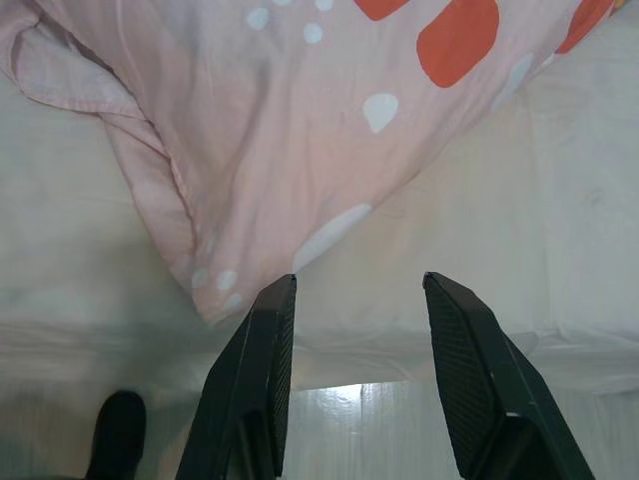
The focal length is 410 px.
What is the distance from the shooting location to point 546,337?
1.125 ft

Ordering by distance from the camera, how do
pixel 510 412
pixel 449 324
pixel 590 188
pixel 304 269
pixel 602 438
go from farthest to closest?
1. pixel 602 438
2. pixel 590 188
3. pixel 304 269
4. pixel 449 324
5. pixel 510 412

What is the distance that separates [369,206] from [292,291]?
0.169 m

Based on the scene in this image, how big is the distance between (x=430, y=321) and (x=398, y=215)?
9.43 inches

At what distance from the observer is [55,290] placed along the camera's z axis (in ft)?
0.985

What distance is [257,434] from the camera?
0.069 m

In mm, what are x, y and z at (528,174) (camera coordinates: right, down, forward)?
(188, -56, 366)

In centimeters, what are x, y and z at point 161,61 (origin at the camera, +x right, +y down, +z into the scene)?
(-10.1, -11.2, 25.9)

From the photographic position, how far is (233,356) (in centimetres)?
7.8

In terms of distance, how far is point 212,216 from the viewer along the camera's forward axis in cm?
25.7

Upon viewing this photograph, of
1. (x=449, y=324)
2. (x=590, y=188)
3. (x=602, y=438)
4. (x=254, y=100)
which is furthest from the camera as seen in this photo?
(x=602, y=438)

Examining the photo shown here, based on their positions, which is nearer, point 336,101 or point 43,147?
point 336,101

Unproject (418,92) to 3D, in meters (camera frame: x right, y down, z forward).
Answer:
(0.063, -0.092, 0.260)

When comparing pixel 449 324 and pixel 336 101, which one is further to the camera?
pixel 336 101

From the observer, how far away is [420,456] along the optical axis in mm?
656

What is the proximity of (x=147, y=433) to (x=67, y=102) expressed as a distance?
499mm

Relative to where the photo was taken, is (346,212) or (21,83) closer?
(346,212)

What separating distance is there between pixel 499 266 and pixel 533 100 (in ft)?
0.553

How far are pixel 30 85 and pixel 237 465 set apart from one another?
37.9cm

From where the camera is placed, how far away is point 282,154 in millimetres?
242

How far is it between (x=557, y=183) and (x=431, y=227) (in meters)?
0.130

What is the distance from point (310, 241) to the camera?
262 mm

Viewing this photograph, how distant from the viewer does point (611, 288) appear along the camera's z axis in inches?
13.76
